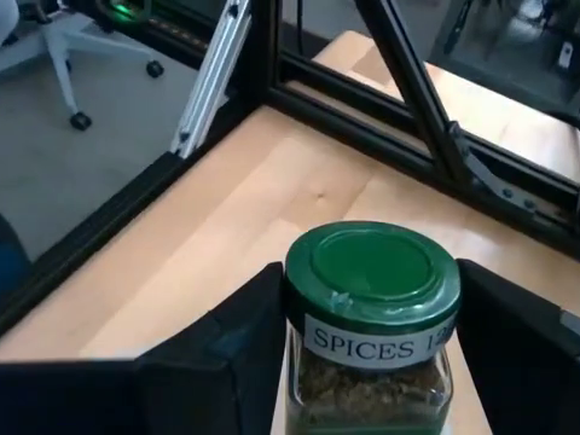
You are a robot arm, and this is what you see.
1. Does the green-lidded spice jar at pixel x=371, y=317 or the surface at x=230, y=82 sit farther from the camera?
surface at x=230, y=82
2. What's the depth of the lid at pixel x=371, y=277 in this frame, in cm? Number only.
9.0
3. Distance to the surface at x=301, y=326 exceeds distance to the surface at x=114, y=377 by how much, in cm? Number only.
5.3
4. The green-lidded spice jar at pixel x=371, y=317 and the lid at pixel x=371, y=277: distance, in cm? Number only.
1.1
